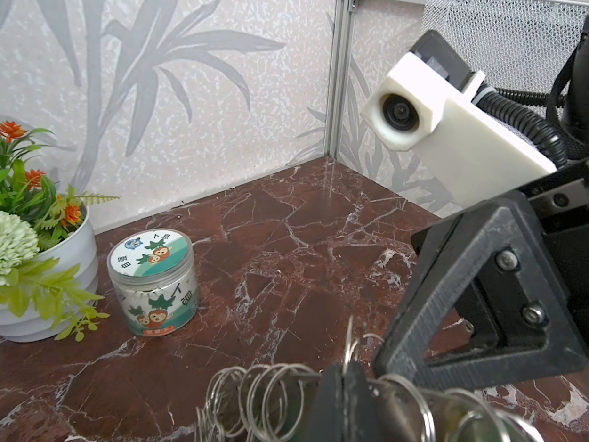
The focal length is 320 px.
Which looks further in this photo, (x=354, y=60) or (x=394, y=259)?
(x=354, y=60)

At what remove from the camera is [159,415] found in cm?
34.3

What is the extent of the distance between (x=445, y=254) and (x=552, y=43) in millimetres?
518

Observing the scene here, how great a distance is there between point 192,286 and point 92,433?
14.7 centimetres

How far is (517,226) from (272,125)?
66.4 cm

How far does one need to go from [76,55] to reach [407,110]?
1.669 ft

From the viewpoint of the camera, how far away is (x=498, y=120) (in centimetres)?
14.8

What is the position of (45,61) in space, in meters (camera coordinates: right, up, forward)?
(-0.319, 0.196, 0.460)

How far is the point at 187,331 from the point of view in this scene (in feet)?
1.36

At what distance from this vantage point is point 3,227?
30.1 centimetres

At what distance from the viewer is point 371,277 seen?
0.48 m

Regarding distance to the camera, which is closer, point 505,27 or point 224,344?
point 224,344

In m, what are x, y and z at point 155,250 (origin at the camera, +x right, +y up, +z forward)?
(-0.154, -0.030, 0.394)

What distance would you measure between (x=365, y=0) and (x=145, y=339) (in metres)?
0.70

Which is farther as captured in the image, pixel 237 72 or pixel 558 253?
pixel 237 72

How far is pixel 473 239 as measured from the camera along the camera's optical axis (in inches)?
4.46

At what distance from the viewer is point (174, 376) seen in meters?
0.37

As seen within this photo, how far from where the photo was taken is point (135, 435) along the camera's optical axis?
0.33 m

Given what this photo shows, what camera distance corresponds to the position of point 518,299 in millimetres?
114

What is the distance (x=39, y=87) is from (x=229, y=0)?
0.30m

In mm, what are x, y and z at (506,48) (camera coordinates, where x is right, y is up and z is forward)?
(356, 270, 468)

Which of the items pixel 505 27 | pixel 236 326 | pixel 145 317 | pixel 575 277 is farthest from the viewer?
pixel 505 27

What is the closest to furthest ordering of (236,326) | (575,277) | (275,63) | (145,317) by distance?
(575,277) < (145,317) < (236,326) < (275,63)
